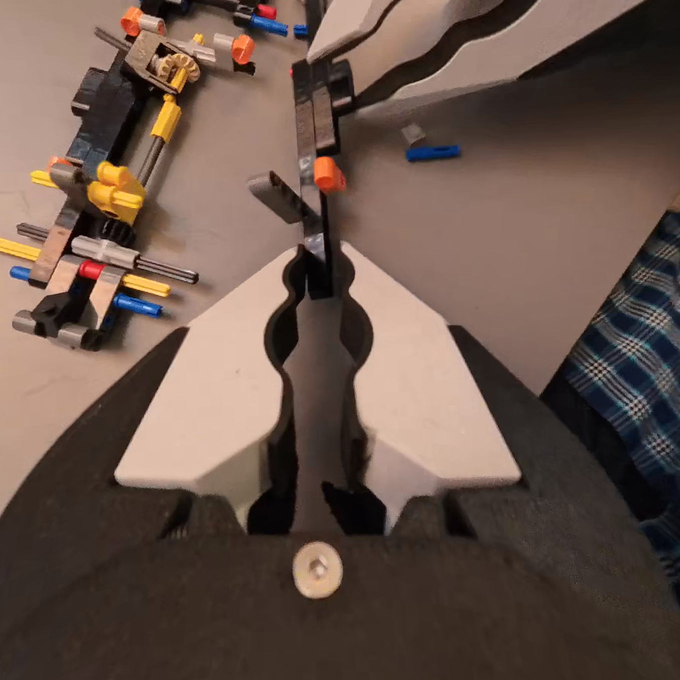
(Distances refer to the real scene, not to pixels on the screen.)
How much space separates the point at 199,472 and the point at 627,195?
0.221 m

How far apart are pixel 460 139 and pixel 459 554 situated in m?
0.179

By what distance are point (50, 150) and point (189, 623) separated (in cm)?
18.1

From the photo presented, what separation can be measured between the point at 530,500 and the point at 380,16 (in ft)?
0.467

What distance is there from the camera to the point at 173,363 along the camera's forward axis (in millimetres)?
84

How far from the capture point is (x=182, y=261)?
15.5cm

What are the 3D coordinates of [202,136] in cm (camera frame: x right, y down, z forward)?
(-6.0, -8.9, 16.2)

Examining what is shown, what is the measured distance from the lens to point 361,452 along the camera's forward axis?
7.4 cm

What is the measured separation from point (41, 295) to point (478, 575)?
0.540ft

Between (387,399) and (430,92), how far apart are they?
0.399 ft

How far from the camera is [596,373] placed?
20.6cm

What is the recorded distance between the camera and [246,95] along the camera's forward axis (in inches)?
6.57

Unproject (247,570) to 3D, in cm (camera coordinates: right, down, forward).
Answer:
(-1.2, 2.7, 5.3)

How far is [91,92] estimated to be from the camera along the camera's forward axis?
148mm

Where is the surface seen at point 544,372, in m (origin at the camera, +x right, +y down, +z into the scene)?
(0.083, 0.011, 0.173)

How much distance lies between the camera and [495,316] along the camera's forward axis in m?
0.173

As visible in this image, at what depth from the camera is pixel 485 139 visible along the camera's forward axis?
0.183 meters

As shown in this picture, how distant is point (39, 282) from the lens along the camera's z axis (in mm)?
138
